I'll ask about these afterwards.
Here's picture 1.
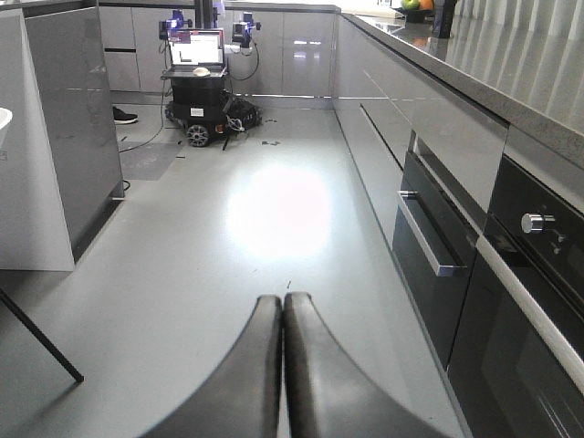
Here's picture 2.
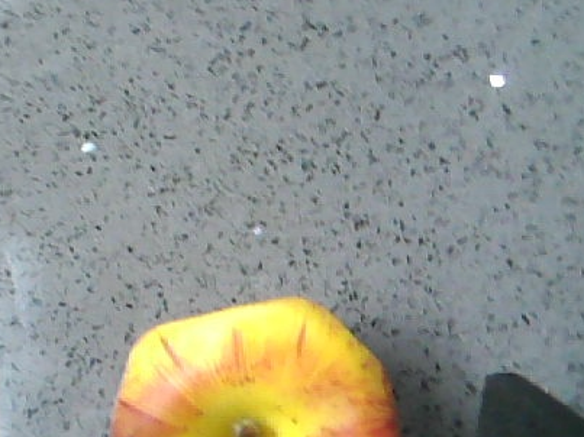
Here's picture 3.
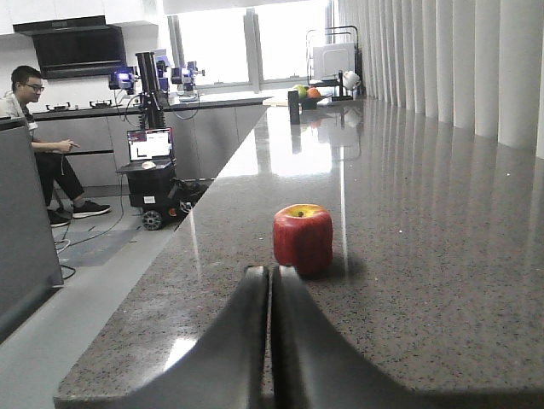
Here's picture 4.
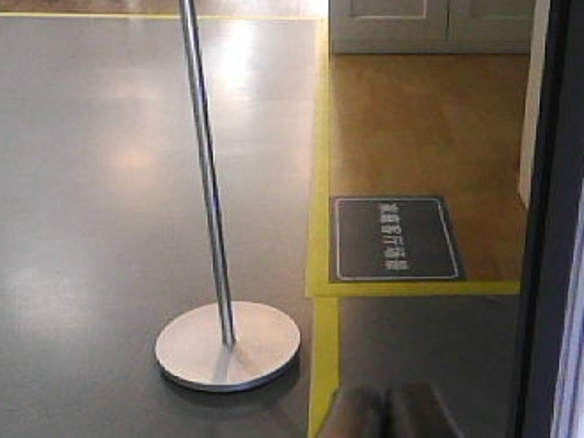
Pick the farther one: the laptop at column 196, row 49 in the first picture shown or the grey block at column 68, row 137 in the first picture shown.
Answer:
The laptop is deeper.
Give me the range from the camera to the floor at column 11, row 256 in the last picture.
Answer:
2.13 meters or so.
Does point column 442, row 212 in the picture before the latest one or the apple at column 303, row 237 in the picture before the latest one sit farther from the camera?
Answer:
It would be point column 442, row 212 in the picture before the latest one.
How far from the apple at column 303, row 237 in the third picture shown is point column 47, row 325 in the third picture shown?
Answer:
approx 2.02 meters
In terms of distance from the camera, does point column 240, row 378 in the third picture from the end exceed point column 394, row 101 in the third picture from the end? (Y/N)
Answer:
N
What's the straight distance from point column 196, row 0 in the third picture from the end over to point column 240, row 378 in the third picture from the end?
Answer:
roughly 0.15 meters
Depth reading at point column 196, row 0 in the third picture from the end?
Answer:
0.25 meters, roughly.
